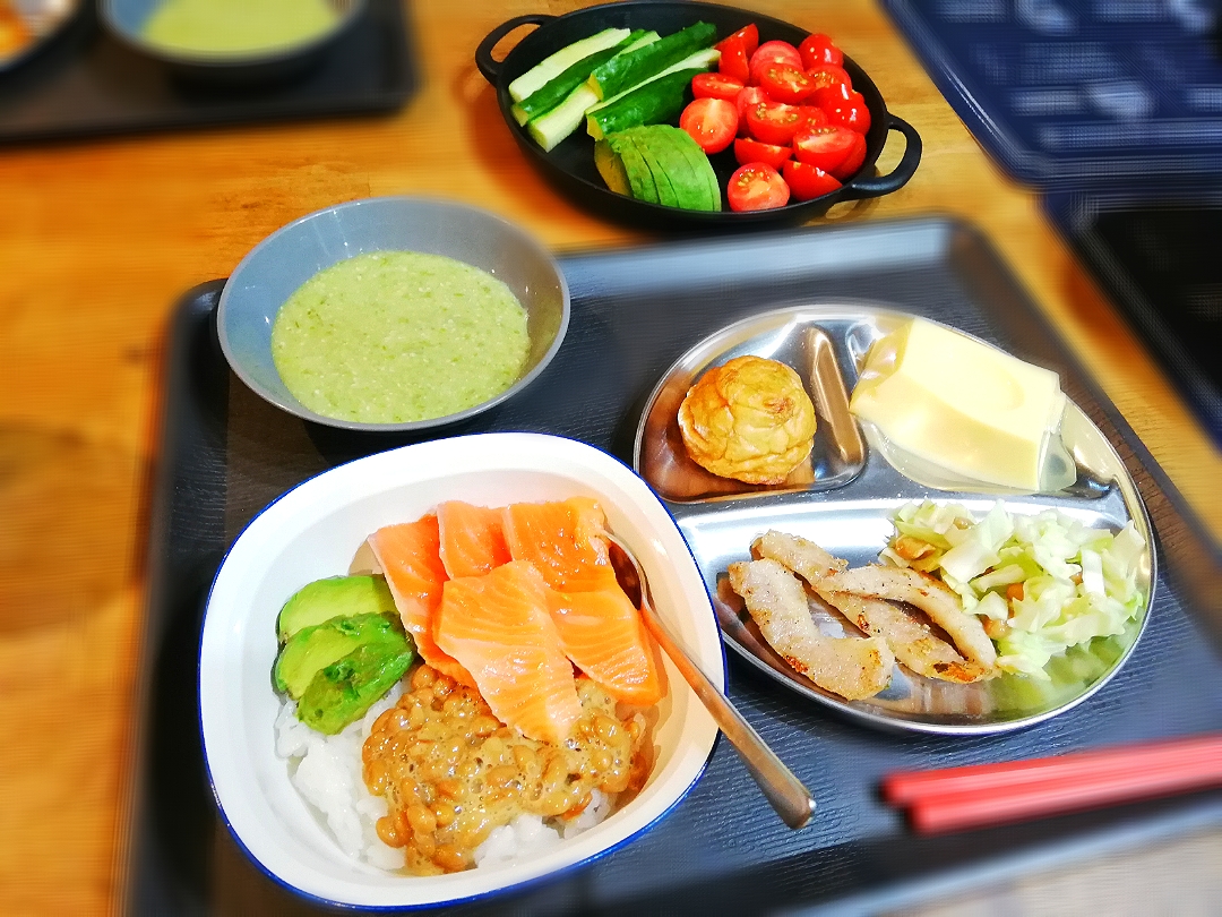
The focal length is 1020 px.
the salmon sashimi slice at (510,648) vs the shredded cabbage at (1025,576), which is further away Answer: shredded cabbage
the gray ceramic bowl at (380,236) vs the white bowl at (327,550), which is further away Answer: gray ceramic bowl
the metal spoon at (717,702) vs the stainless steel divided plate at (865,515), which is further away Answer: stainless steel divided plate
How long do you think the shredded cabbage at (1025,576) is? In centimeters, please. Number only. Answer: 10.4
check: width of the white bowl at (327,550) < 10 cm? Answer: No.
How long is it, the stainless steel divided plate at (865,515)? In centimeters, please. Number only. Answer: 23.1
